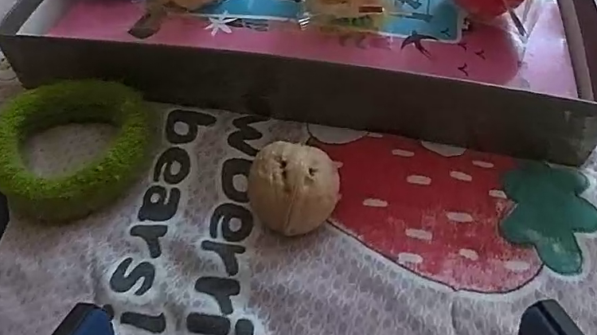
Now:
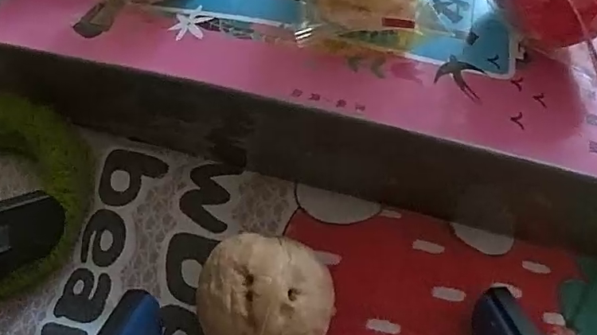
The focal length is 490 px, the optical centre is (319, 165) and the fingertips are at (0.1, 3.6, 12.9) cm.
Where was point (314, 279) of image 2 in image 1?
[326, 163]
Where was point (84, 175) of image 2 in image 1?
[152, 129]
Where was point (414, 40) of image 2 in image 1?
[384, 21]
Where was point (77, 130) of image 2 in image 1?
[142, 101]
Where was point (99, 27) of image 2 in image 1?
[149, 30]
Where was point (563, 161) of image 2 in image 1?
[495, 84]
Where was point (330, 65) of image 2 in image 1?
[326, 43]
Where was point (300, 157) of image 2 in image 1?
[312, 102]
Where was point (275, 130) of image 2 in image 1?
[292, 81]
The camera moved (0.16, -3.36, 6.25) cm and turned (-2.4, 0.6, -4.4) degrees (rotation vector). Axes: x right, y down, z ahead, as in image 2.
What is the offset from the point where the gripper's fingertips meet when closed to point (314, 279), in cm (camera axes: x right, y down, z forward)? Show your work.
Same point in image 1: (326, 163)
Lens distortion: small
With the camera's turn undone = (326, 163) rotated by (2.4, -0.6, 4.4) degrees = (322, 143)
Disparity in y = 143 - 279 = -136 px
Pixels from centre = 143 - 165 = -22 px
Depth = (focal length · move down - pixels from centre · move ahead) / disparity = (490 · (-3.36) - (-22) · 6.25) / (-136) = (-1646.4 - (-137.5)) / (-136) = -1508.9 / (-136) = 11.1 cm
Right of the camera = (x - centre x) · depth / focal length = (314 - 319) · 11.1 / 490 = -0.1 cm
Down from the camera = (y - centre y) · depth / focal length = (279 - 165) · 11.1 / 490 = 2.6 cm
From the fingertips = (right, down, depth) - fingertips = (-0.1, 2.6, 11.1) - (0.1, 3.6, 12.9) = (-0.2, -1.0, -1.8) cm
If I closed now, would that point be between the fingertips? maybe
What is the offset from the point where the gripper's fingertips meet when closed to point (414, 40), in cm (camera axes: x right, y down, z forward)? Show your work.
Same point in image 1: (384, 21)
Lens distortion: small
With the camera's turn undone = (384, 21) rotated by (2.4, -0.6, 4.4) degrees = (391, 4)
Disparity in y = 4 - 40 = -36 px
Pixels from centre = 4 - 165 = -161 px
Depth = (focal length · move down - pixels from centre · move ahead) / disparity = (490 · (-3.36) - (-161) · 6.25) / (-36) = (-1646.4 - (-1006.25)) / (-36) = -640.15 / (-36) = 17.8 cm
Right of the camera ≈ 3.6 cm
Down from the camera ≈ -4.7 cm
From the fingertips = (right, down, depth) - fingertips = (3.6, -4.7, 17.8) - (0.1, 3.6, 12.9) = (3.5, -8.3, 4.9) cm
If I closed now, would that point be between the fingertips? no
